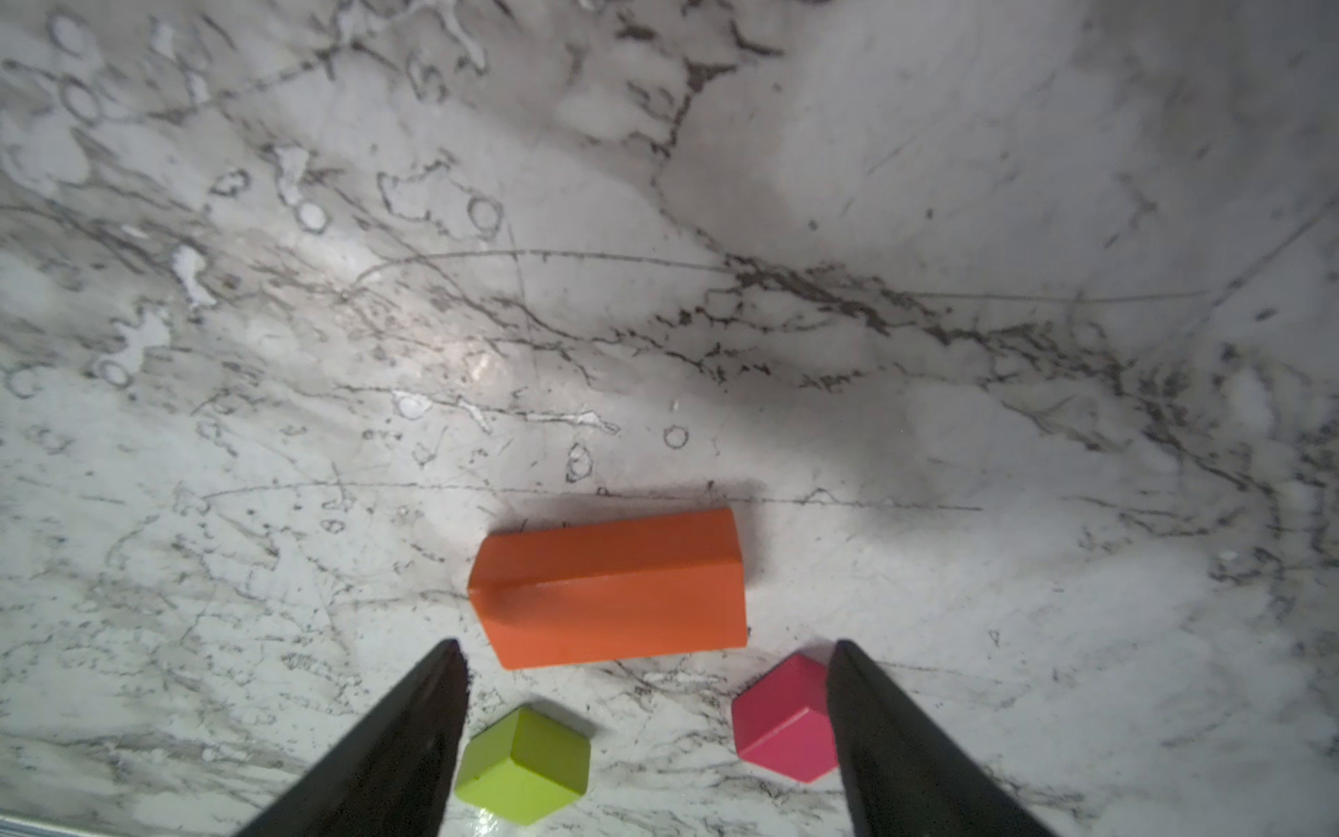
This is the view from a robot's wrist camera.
1. If the pink cube at (778, 713) and the green cube at (527, 759) traded places in a tray, with the green cube at (527, 759) moving to where the pink cube at (778, 713) is, which way in the image would the green cube at (527, 759) move, right or left?
(1) right (2) left
1
2. If the image is covered over from the top downward, is the orange block at (630, 588) hidden before the green cube at (527, 759)?
(1) yes (2) no
1
3. If a sheet slid horizontally across the camera's lens and covered the green cube at (527, 759) before the pink cube at (778, 713), which side did it come in from, left or right?
(1) right (2) left
2
